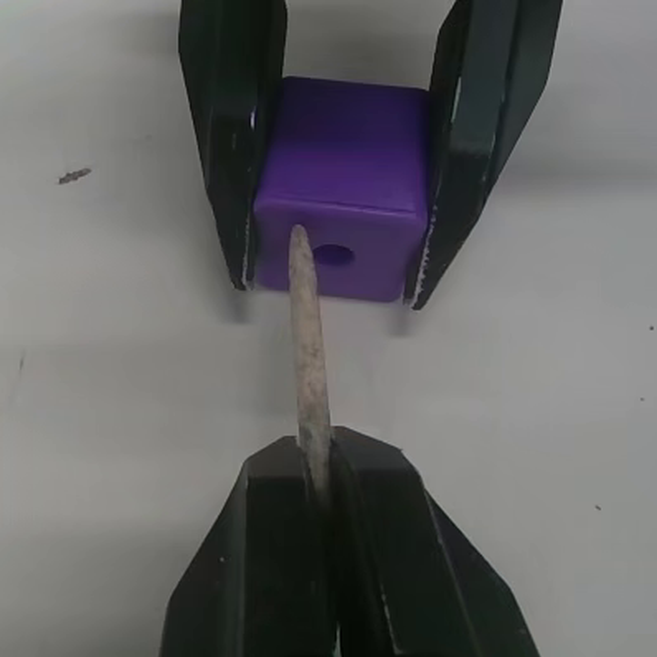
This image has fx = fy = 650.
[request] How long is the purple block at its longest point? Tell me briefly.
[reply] Around 3.8 cm long.
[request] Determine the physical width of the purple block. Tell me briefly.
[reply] Roughly 2.7 cm.
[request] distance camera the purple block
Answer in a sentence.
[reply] I'd estimate 10.9 cm.
